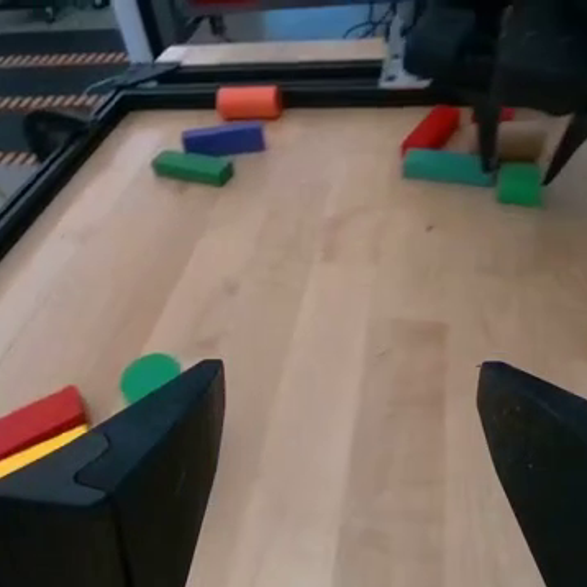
In which direction, rightward or leftward from the camera, would a sideways sweep of the green bar at (518, 191) bring it into contact with the red bar at (53, 415)?
A: leftward
B: rightward
A
If a reach ended at the green bar at (518, 191) instead of the red bar at (53, 415), which way must the arm go to fix it, left or right?
A: right
B: left
B
Flicking between left and right images of a stereo camera here, which would appear to jump more: the green block at (202, 169) or the red bar at (53, 415)?
A: the red bar
B: the green block
A
If objects in the photo were listed from top to bottom, which of the green bar at (518, 191) or the red bar at (53, 415) would come earlier?
A: the green bar
B: the red bar
A
Scanning sideways across the image, starting from which edge, right or left, would the green block at (202, 169) turn up sooner?
A: right
B: left
B
